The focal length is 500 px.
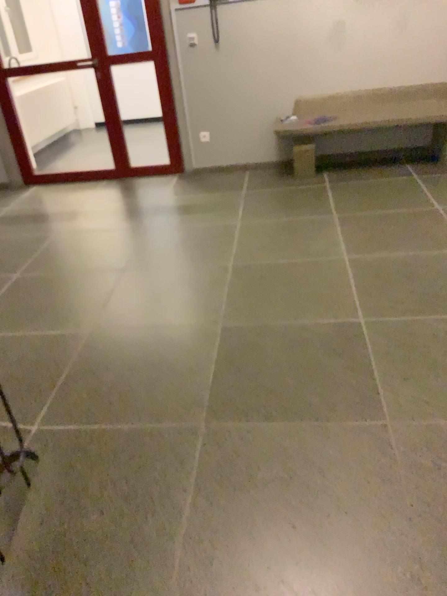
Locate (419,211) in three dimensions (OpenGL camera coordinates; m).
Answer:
(1.36, 0.55, -3.45)

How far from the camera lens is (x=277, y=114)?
4.50 metres

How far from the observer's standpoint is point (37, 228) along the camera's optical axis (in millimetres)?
4031

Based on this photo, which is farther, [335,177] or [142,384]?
[335,177]

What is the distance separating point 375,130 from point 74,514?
3674 millimetres

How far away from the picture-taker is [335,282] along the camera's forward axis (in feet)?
9.00

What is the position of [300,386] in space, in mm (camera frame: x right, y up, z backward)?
(319, -389, -2047)

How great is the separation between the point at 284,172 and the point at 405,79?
4.17 feet

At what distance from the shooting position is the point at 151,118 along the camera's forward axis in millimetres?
4871

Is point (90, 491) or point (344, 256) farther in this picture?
point (344, 256)

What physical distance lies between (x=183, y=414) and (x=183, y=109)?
3.39 m

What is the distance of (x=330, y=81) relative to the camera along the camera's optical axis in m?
4.34

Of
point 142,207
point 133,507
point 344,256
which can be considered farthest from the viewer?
point 142,207

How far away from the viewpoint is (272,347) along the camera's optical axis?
230 centimetres

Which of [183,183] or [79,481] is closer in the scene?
[79,481]

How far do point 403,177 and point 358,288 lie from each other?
1872 millimetres

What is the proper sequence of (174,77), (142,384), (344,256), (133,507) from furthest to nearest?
(174,77) → (344,256) → (142,384) → (133,507)

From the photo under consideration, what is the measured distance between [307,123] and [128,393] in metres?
2.95

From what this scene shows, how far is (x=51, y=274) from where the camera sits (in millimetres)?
3242

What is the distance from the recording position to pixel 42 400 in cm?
216

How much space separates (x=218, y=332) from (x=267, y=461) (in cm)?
82

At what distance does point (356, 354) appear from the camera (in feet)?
7.15

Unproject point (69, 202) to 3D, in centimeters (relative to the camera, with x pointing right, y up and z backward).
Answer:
(-137, 80, -448)
